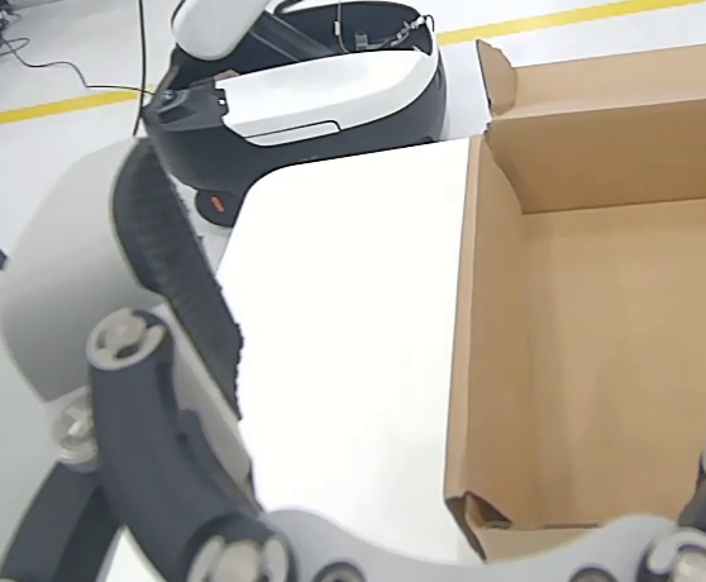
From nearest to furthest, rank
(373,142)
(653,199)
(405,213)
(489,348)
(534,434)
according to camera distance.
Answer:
(489,348) < (534,434) < (653,199) < (405,213) < (373,142)

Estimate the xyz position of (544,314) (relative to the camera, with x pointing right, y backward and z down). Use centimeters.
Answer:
(10.3, -32.3, 1.4)

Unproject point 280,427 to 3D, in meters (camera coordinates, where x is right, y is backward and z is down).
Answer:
(-0.037, -0.348, 0.070)

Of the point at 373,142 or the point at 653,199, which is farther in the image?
the point at 373,142

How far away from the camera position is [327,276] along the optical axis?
403 millimetres

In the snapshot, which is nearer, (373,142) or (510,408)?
(510,408)

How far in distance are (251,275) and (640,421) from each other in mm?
259

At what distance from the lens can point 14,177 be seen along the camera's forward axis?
7.037 feet

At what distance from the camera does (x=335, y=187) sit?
1.493 feet

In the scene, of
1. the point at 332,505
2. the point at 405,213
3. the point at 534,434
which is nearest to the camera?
the point at 534,434

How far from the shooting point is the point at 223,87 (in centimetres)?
140.2

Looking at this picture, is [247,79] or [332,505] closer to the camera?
[332,505]

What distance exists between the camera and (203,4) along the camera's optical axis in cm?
127.8

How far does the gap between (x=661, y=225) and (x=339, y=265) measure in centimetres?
20.4

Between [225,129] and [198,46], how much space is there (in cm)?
22.6

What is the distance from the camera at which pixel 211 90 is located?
4.612ft

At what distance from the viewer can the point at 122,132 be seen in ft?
6.99

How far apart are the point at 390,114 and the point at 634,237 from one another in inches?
40.06

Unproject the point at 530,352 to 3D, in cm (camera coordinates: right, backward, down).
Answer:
(9.1, -31.1, 3.2)

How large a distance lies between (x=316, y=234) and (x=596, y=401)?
0.22m

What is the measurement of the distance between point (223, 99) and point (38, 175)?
1.04 metres

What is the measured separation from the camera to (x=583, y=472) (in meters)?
0.27

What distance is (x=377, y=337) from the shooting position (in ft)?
1.19
